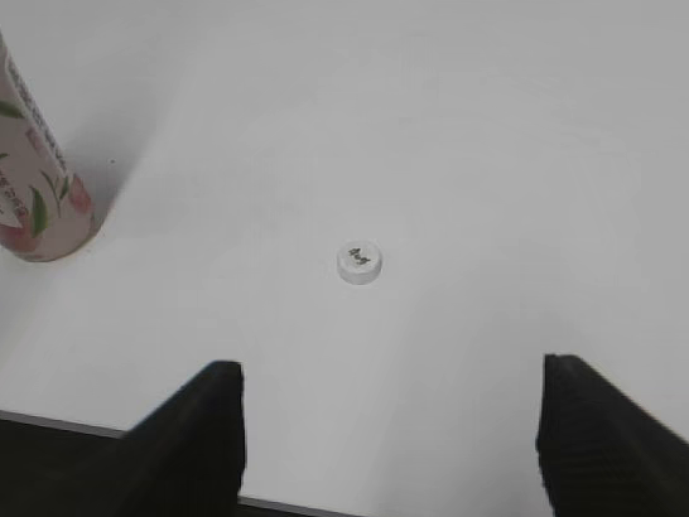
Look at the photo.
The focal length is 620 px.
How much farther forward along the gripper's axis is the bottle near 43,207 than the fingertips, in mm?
271 mm
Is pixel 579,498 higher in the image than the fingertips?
no
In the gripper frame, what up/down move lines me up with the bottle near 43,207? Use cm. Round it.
5 cm down
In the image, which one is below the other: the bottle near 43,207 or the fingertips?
the fingertips
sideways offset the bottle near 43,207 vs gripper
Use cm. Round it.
21 cm to the left
